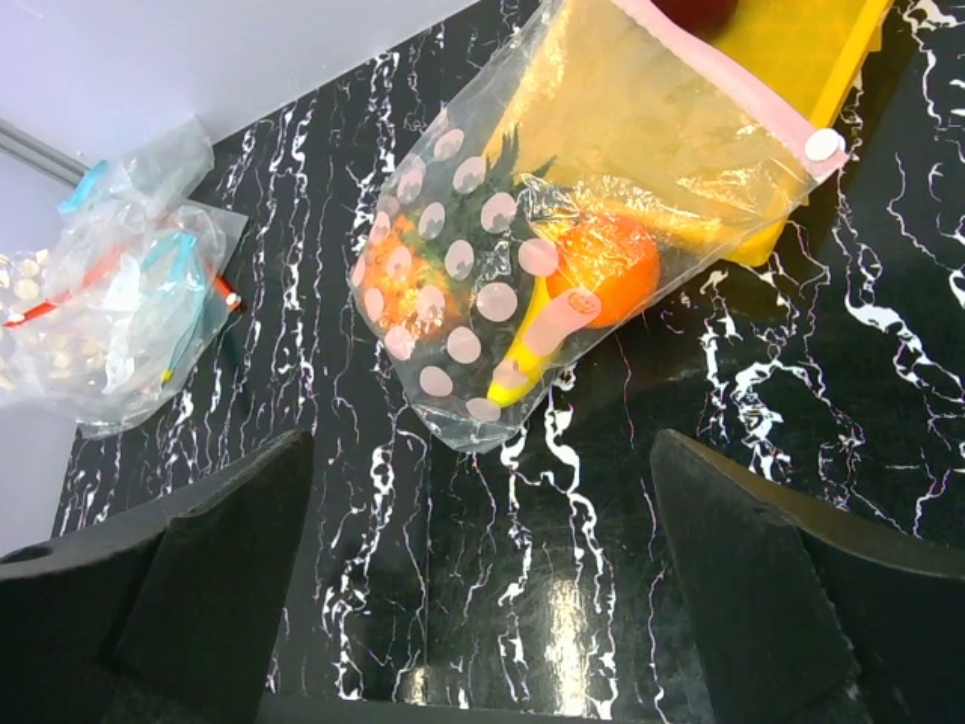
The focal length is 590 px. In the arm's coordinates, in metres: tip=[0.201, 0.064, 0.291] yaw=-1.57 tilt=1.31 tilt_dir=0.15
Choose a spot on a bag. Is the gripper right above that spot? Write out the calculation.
Bag: at (611, 154)
Going straight down, the gripper lands at: (706, 545)
Gap right in the picture: about -0.001 m
Gap up in the picture: about 0.222 m
Picture right, in the arm's axes = (cos(yaw), sin(yaw)) = (cos(-1.57), sin(-1.57)) = (0.001, -1.000)
Picture up, in the arm's axes = (-sin(yaw), cos(yaw)) = (1.000, 0.001)
Move = gap right * picture right + gap up * picture up = -0.001 * (0.001, -1.000) + 0.222 * (1.000, 0.001) = (0.222, 0.001) m
New position = tip + move = (0.201, 0.064) + (0.222, 0.001) = (0.423, 0.065) m
Length of the move = sqrt(0.222^2 + 0.001^2) = 0.222 m
Lined up (within 0.02 m)? 0.222 >= 0.02, so no
